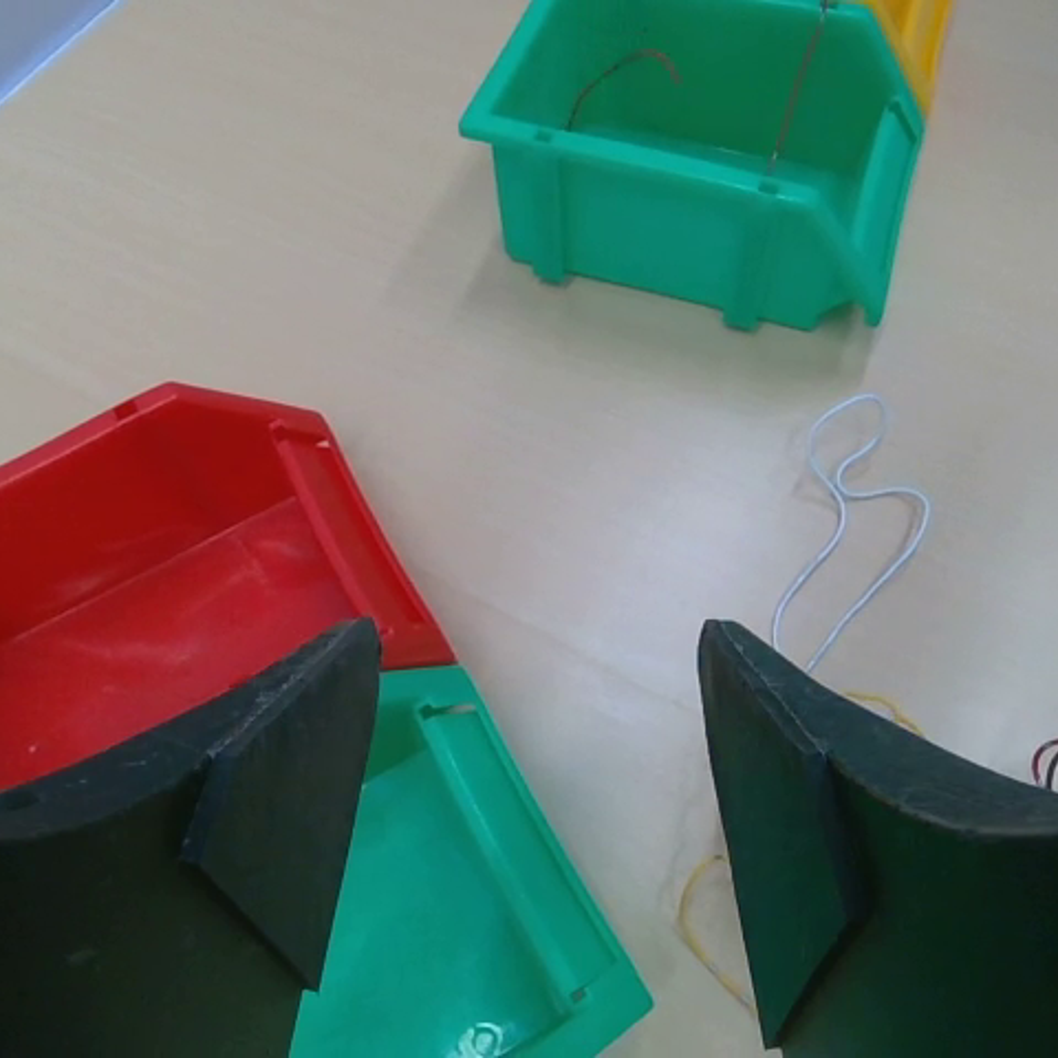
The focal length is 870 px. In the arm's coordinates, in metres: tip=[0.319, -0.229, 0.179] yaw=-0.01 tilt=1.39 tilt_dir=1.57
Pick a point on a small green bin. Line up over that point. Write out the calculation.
Small green bin: pixel (455, 926)
Where the gripper would land: (584, 819)
Offset right in the picture: about -0.043 m
Offset up in the picture: about -0.034 m
Picture right, in the arm's axes = (cos(yaw), sin(yaw)) = (cos(-0.01), sin(-0.01)) = (1.000, -0.010)
Picture up, in the arm's axes = (-sin(yaw), cos(yaw)) = (0.010, 1.000)
Move = offset right * picture right + offset up * picture up = -0.043 * (1.000, -0.010) + (-0.034) * (0.010, 1.000) = (-0.043, -0.034) m
Target = tip + move = (0.319, -0.229) + (-0.043, -0.034) = (0.276, -0.263) m
Length of the move = sqrt((-0.043)^2 + (-0.034)^2) = 0.055 m
Already lined up (within 0.02 m)? 0.055 >= 0.02, so no
